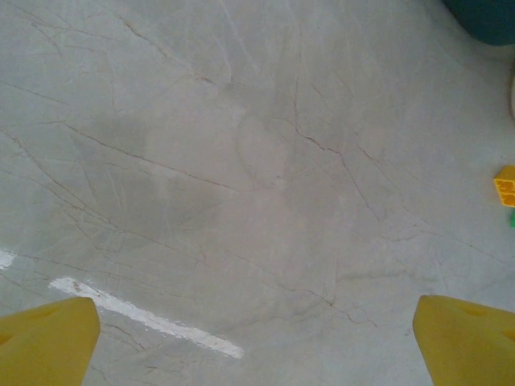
[request] Say whether the orange-yellow lego at 504,185 is less than 0.21 m from the pincer tips. True or false?
[reply] False
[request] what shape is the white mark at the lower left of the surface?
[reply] a long, thin diagonal strip
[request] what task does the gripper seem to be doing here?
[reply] It's hard to tell from this frame, but the open gripper is over a mostly empty surface and may be about to pick something up.
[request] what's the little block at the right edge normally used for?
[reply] It looks like a toy building brick, normally used for snapping together with others to build things.
